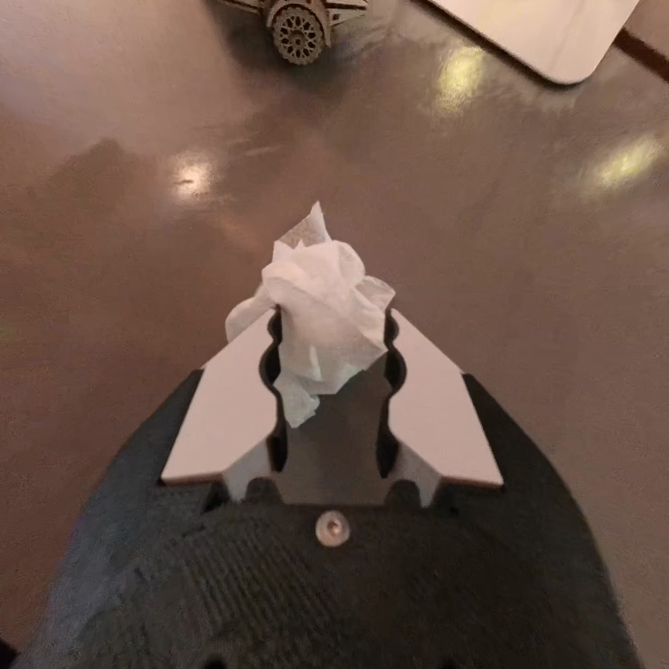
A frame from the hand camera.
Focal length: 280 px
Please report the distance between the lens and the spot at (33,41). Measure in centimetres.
19.9 cm from the camera.
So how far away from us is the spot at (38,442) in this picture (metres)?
0.175 m.
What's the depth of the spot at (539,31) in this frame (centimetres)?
21.9 cm from the camera.
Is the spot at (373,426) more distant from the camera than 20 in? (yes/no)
No.
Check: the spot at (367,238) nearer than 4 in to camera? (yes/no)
No.
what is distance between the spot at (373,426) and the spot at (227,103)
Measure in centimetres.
~25.2 cm
